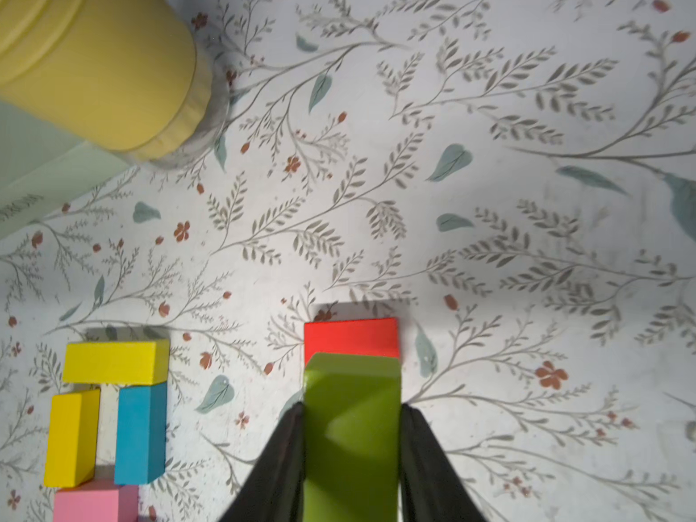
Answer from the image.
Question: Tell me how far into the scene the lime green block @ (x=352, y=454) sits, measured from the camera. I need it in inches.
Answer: 3.5 inches

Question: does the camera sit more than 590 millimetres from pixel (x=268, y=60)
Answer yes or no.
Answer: no

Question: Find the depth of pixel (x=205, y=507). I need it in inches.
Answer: 8.4 inches

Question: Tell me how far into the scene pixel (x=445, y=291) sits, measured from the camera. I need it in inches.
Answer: 7.4 inches

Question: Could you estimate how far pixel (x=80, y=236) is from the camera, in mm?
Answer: 287 millimetres

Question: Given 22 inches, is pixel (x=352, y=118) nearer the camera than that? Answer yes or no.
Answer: yes

